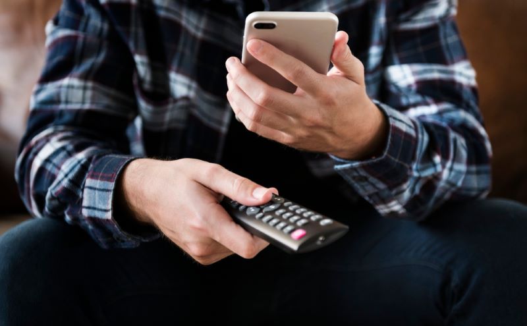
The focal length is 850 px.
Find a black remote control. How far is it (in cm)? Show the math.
Position in the image: (286, 224)
Opposite edges: (221, 203), (342, 235)
Span in the image = sqrt((342 - 221)**2 + (235 - 203)**2) = 125 px
Real span ~ 10.0 cm
Distance from the camera = focal length * real span / span in the image = 850 * 10.0 / 125 = 68.0 cm
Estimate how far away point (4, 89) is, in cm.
107.6
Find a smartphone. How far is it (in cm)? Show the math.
Position in the image: (290, 41)
Opposite edges: (243, 49), (336, 32)
Span in the image = sqrt((336 - 243)**2 + (49 - 32)**2) = 95 px
Real span ~ 7.9 cm
Distance from the camera = focal length * real span / span in the image = 850 * 7.9 / 95 = 70.7 cm
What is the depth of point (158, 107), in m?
0.95
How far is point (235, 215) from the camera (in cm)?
71.9
